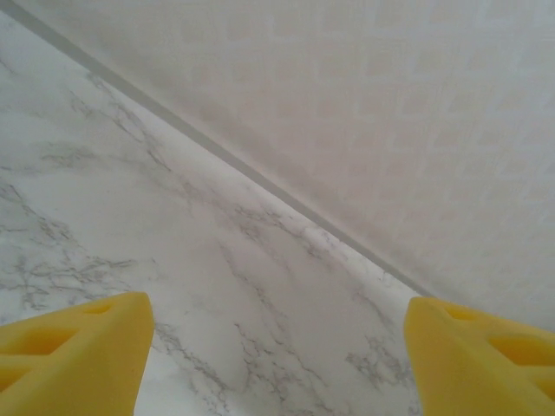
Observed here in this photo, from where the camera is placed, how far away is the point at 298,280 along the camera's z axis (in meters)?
0.397

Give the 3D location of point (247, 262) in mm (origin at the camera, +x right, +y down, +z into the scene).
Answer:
(-30, 58, 357)

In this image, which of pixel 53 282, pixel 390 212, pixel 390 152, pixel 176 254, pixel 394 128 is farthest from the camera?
pixel 390 212

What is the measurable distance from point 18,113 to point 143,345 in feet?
0.892

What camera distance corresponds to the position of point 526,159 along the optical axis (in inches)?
15.94

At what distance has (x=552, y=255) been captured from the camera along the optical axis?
533 millimetres

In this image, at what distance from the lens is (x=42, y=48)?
315mm

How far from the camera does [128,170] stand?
0.314 meters

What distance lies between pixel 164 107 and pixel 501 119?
380 mm

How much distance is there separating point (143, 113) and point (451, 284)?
59.4cm

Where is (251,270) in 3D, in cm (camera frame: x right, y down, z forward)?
(-2.6, 6.7, 35.5)

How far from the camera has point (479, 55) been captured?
1.063ft

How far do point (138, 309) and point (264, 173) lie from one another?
1.253 ft

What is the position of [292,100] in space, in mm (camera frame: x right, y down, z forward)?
(19, -120, 385)

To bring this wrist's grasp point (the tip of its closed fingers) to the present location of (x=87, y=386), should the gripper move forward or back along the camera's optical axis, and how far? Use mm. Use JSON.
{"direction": "back", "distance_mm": 30}

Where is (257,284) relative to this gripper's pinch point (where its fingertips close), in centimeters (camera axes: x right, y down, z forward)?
(-2.0, 5.1, 25.6)

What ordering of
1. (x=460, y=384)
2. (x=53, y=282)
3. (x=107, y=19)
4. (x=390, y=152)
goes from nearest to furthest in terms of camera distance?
1. (x=460, y=384)
2. (x=53, y=282)
3. (x=107, y=19)
4. (x=390, y=152)

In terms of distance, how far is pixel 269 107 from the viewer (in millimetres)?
396

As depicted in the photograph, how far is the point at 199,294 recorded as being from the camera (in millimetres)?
300

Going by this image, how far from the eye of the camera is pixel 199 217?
34.3cm

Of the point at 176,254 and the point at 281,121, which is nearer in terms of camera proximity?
the point at 176,254

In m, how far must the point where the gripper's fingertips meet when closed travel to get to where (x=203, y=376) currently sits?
0.209

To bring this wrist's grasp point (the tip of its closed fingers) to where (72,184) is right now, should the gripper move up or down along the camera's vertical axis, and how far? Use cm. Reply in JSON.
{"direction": "up", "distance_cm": 4.8}

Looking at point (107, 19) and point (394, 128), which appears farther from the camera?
point (394, 128)

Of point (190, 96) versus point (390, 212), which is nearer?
point (190, 96)

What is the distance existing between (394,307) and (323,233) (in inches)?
6.39

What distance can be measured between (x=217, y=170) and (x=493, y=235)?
426 mm
